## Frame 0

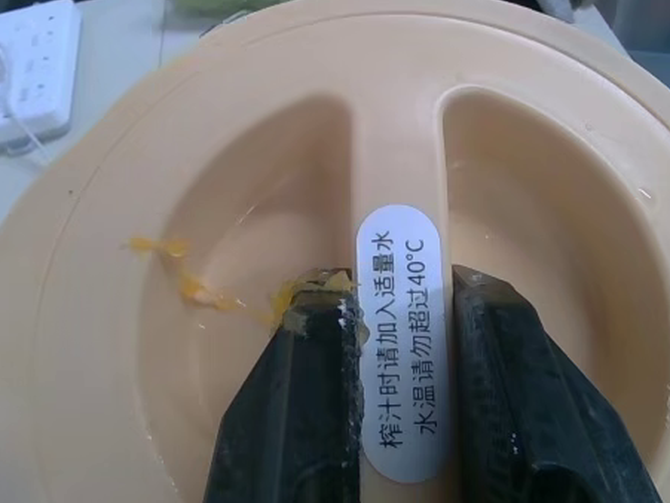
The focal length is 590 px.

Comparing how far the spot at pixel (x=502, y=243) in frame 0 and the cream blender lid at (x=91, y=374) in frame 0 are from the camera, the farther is the spot at pixel (x=502, y=243) in frame 0.
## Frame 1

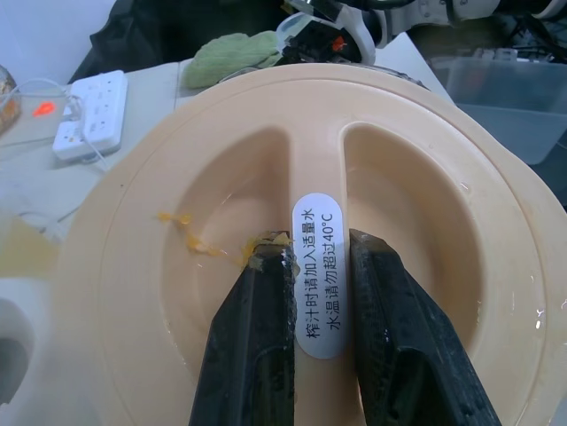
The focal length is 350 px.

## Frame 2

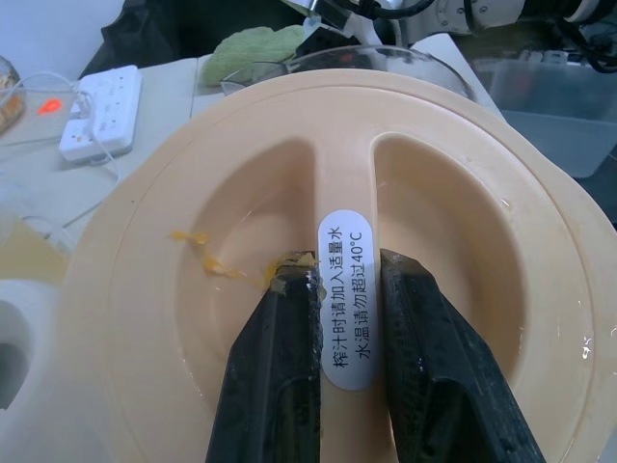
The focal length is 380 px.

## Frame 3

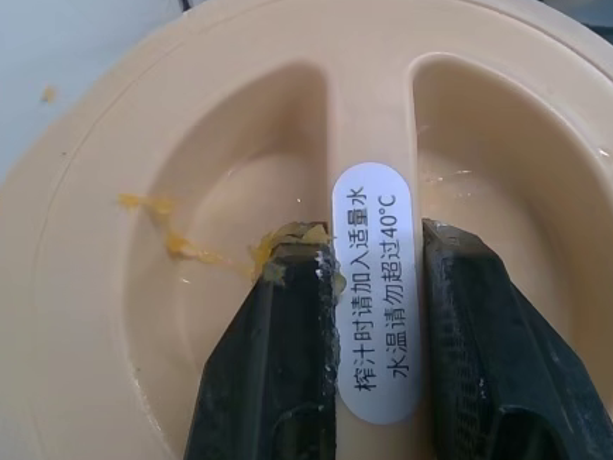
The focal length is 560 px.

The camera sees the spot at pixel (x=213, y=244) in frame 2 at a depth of 11.1 centimetres.
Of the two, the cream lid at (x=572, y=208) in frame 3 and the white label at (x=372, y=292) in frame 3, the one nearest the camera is the white label.
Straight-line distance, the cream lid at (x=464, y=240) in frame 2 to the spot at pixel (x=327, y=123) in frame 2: 5.3 centimetres.
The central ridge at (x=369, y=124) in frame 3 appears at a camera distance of 10.1 centimetres.
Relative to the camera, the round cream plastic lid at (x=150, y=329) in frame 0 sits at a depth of 10.1 centimetres.
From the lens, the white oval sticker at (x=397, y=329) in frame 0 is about 8.8 centimetres away.
